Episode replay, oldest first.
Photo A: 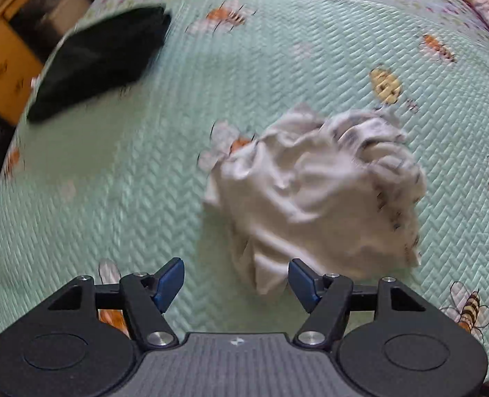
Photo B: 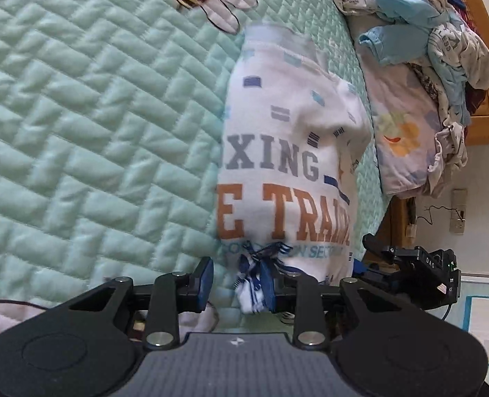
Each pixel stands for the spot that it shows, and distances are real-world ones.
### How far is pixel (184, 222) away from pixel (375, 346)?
12.2 cm.

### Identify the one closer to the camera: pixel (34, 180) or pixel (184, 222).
Pixel (34, 180).

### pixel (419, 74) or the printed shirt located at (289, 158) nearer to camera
The printed shirt located at (289, 158).

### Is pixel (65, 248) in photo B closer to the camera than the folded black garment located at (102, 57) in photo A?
Yes.

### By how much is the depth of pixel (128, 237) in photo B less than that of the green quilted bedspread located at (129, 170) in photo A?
29.6 cm.

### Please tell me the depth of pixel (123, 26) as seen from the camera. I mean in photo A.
44.3 cm.

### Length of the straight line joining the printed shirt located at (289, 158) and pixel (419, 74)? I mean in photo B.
47.4 cm.

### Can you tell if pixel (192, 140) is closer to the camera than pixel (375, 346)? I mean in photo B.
No.

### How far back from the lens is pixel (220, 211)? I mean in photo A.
38.8 cm.

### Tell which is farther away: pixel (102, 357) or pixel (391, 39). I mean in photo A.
Pixel (391, 39).

